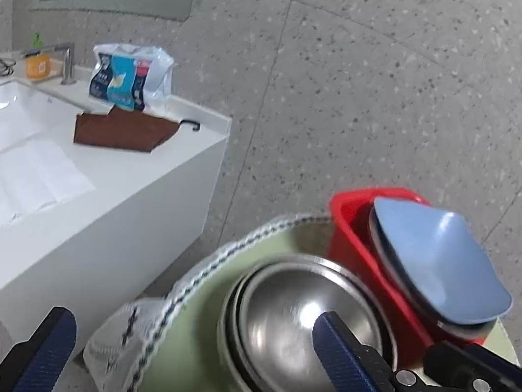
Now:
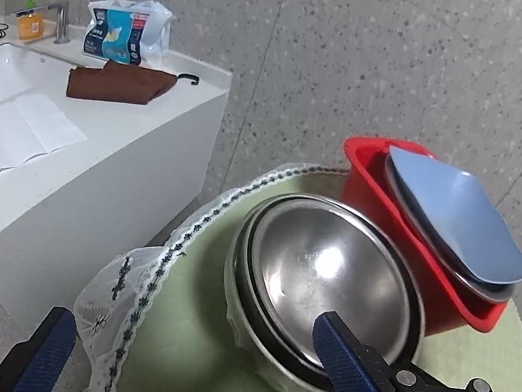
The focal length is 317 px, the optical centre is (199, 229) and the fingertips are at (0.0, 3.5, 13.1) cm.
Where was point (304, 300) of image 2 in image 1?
[288, 347]
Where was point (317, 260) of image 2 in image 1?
[300, 313]
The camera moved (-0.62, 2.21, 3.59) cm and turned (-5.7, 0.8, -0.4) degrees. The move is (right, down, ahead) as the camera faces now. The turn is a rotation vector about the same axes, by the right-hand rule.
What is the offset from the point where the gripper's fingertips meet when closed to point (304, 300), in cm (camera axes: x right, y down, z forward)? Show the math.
Match in image 1: (288, 347)
Lens distortion: large, but it has little effect on this depth
Corrected for the turn = (288, 347) rotated by (5.7, -0.8, 0.4) degrees = (280, 312)
Disparity in x = 280 - 304 = -24 px
Pixels from centre = 280 - 199 = 81 px
Depth = (focal length * move right - pixels from centre * move ahead) / disparity = (317 * (-0.62) - 81 * 3.59) / (-24) = (-196.54 - 290.79) / (-24) = -487.33 / (-24) = 20.3 cm
Right of the camera ~ 7.1 cm
Down from the camera ~ 4.8 cm
Offset = (right, down, depth) - fingertips = (7.1, 4.8, 20.3) - (0.0, 3.5, 13.1) = (7.1, 1.3, 7.2) cm
Would the fingertips close on that exact spot? no
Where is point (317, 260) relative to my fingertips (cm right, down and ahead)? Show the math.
Match in image 1: (300, 313)
Lens distortion: small
Corrected for the turn = (300, 313) rotated by (5.7, -0.8, 0.4) degrees = (293, 280)
Disparity in x = 293 - 317 = -24 px
Pixels from centre = 293 - 199 = 94 px
Depth = (focal length * move right - pixels from centre * move ahead) / disparity = (317 * (-0.62) - 94 * 3.59) / (-24) = (-196.54 - 337.46) / (-24) = -534 / (-24) = 22.2 cm
Right of the camera ~ 8.7 cm
Down from the camera ~ 2.3 cm
Offset = (right, down, depth) - fingertips = (8.7, 2.3, 22.2) - (0.0, 3.5, 13.1) = (8.7, -1.2, 9.1) cm
Would the fingertips close on that exact spot? no
